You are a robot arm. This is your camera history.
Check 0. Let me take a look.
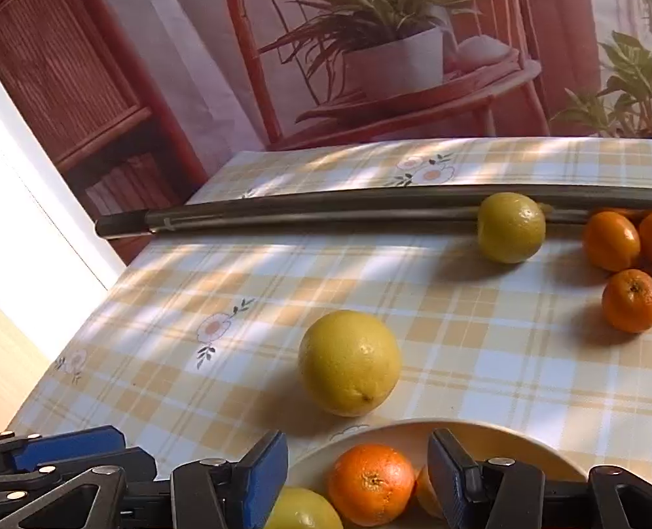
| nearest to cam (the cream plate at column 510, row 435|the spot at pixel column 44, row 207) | cream plate at column 510, row 435 |
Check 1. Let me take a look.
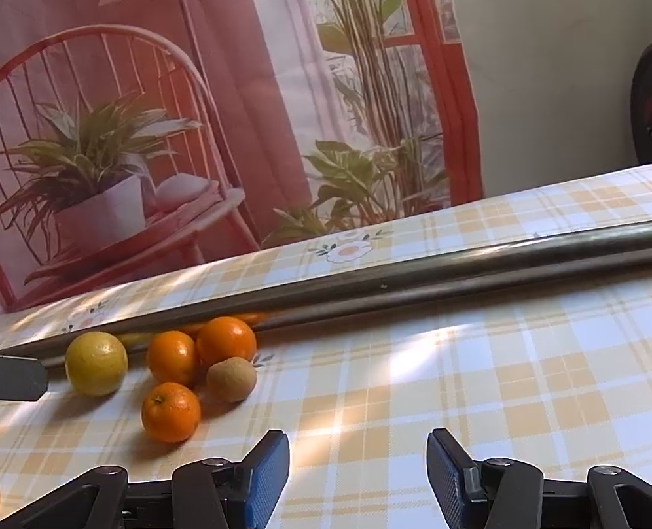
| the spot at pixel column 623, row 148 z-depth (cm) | 119.5 |
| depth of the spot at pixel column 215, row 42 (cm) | 68.9 |
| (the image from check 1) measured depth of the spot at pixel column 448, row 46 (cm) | 85.9 |
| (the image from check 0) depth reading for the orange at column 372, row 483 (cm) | 19.7 |
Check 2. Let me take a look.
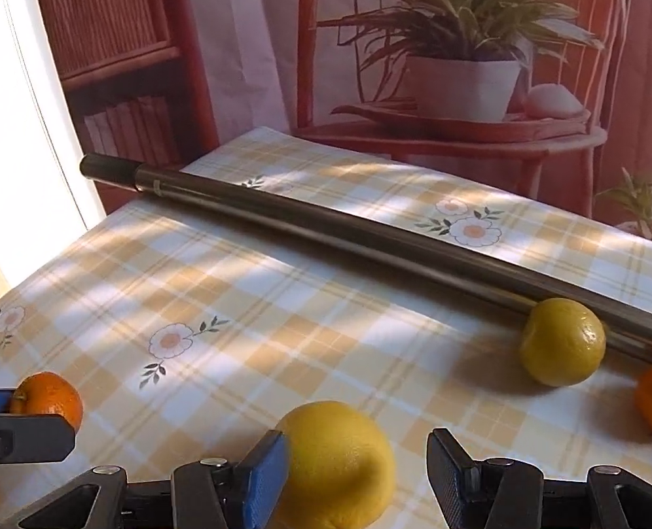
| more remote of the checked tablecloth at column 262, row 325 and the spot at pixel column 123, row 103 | spot at pixel column 123, row 103 |
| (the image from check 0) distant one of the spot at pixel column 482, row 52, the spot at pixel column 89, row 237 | spot at pixel column 89, row 237 |
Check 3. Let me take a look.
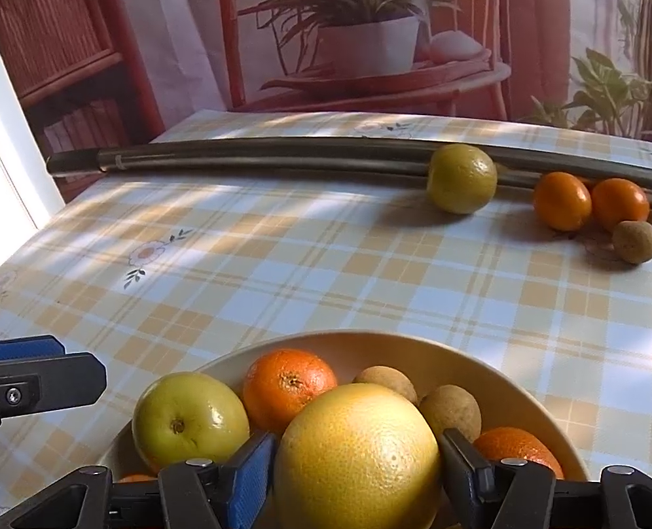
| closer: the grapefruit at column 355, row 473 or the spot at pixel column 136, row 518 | spot at pixel column 136, row 518 |
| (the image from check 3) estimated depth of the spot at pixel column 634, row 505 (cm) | 6.7 |
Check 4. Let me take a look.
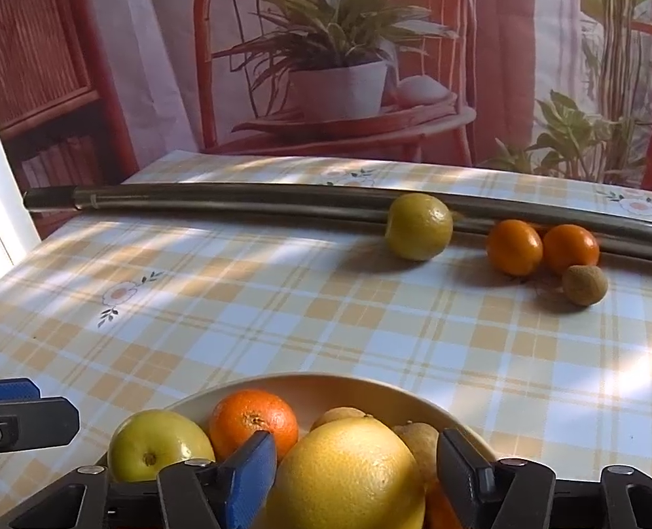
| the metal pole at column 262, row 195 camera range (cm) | 42.2 |
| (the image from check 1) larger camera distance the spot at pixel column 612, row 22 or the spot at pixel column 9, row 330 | spot at pixel column 612, row 22 |
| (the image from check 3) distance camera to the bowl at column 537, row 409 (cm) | 16.3 |
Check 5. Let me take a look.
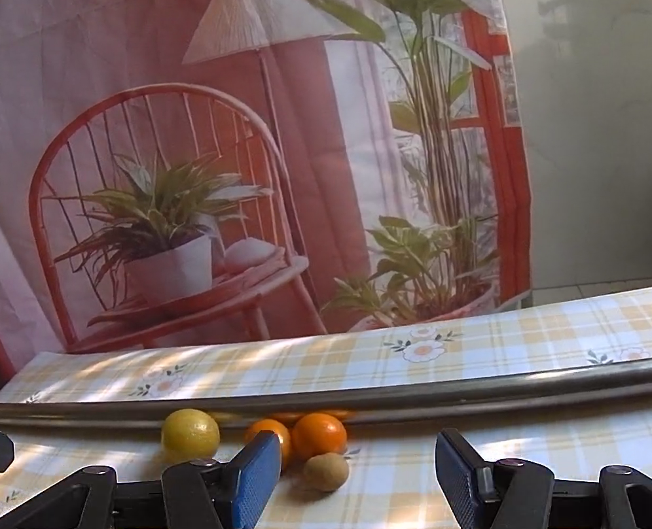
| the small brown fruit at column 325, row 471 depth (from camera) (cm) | 30.1 |
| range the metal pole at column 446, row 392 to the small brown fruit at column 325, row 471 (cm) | 10.4 |
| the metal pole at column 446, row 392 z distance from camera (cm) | 33.4 |
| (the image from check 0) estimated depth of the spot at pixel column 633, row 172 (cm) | 34.2 |
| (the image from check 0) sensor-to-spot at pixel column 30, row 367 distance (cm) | 109.4 |
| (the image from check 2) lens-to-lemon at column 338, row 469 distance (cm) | 17.1 |
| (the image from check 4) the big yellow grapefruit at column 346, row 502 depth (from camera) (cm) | 11.0 |
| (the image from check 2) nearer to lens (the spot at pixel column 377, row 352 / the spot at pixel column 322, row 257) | spot at pixel column 377, row 352 |
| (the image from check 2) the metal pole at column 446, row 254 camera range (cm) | 30.2 |
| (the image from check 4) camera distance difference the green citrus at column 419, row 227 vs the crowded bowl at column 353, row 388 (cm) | 10.2 |
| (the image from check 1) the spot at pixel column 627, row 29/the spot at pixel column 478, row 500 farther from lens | spot at pixel column 627, row 29 |
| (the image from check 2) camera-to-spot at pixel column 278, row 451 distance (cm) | 12.7 |
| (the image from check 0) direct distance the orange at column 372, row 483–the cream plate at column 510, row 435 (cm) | 6.5 |
